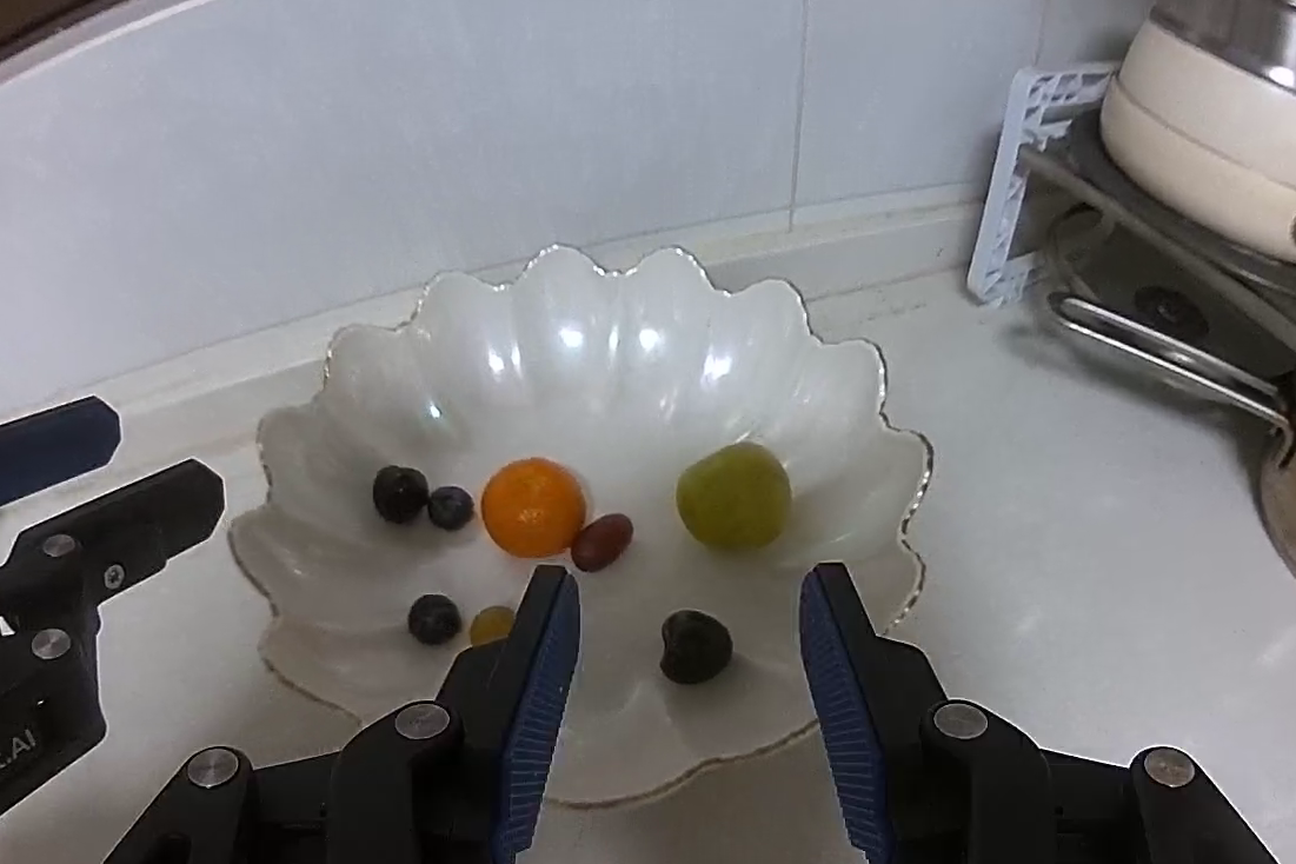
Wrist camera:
If this image had been mistakenly mirrored left-to-right, on which side of the blueberry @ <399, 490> would the green fruit @ <733, 494> appear, left or right?
left

Which way would you flick the green fruit @ <733, 494>, right or left from the camera's view, to shrink its gap to the blueberry?
left

